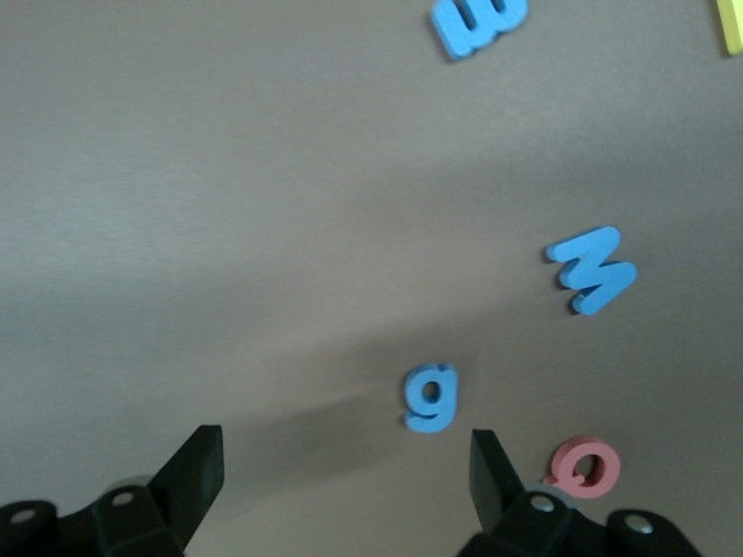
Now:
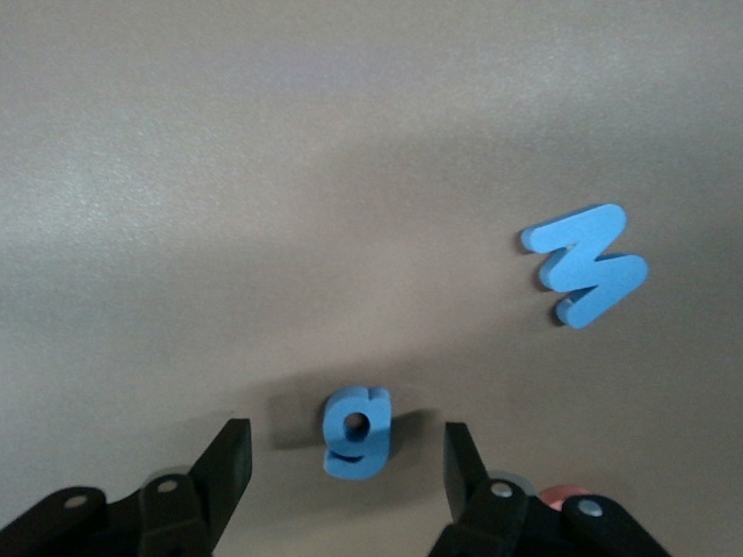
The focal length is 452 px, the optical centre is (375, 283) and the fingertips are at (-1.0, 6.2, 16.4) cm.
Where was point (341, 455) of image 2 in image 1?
[421, 414]
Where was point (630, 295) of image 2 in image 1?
[625, 290]
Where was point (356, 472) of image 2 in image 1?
[433, 427]
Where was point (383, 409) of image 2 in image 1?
[450, 378]
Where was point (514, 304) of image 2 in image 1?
[541, 299]
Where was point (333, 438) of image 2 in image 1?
[414, 401]
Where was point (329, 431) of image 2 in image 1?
[411, 396]
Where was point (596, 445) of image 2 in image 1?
[605, 403]
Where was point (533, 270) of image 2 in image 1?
[555, 275]
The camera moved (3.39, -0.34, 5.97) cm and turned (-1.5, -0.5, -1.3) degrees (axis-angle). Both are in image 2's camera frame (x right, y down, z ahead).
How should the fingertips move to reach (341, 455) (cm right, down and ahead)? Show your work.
Same point in image 1: (421, 414)
Lens distortion: small
Without the rotation = (421, 414) rotated by (1.5, 0.5, 1.3) degrees = (422, 402)
Shift in x = 422 - 341 = 81 px
Pixels from centre = 422 - 375 = 47 px
Depth = (focal length · move right - pixels from centre · move ahead) / shift = (452 · 3.39 - 47 · 5.97) / 81 = (1532.28 - 280.59) / 81 = 1251.69 / 81 = 15.5 cm
Right of the camera = (x - centre x) · depth / focal length = (341 - 375) · 15.5 / 452 = -1.2 cm
Down from the camera = (y - centre y) · depth / focal length = (455 - 283) · 15.5 / 452 = 5.9 cm
Offset = (right, down, depth) - fingertips = (-1.2, 5.9, 15.5) - (-1.0, 6.2, 16.4) = (-0.2, -0.3, -0.9) cm
Between the fingers? yes
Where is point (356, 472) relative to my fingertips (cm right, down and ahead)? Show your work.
Same point in image 1: (433, 427)
Lens distortion: small
Without the rotation = (433, 427) rotated by (1.5, 0.5, 1.3) degrees = (433, 416)
Shift in x = 433 - 356 = 77 px
Pixels from centre = 433 - 375 = 58 px
Depth = (focal length · move right - pixels from centre · move ahead) / shift = (452 · 3.39 - 58 · 5.97) / 77 = (1532.28 - 346.26) / 77 = 1186.02 / 77 = 15.4 cm
Right of the camera = (x - centre x) · depth / focal length = (356 - 375) · 15.4 / 452 = -0.6 cm
Down from the camera = (y - centre y) · depth / focal length = (472 - 283) · 15.4 / 452 = 6.4 cm
Offset = (right, down, depth) - fingertips = (-0.6, 6.4, 15.4) - (-1.0, 6.2, 16.4) = (0.4, 0.2, -1.0) cm
Between the fingers? yes
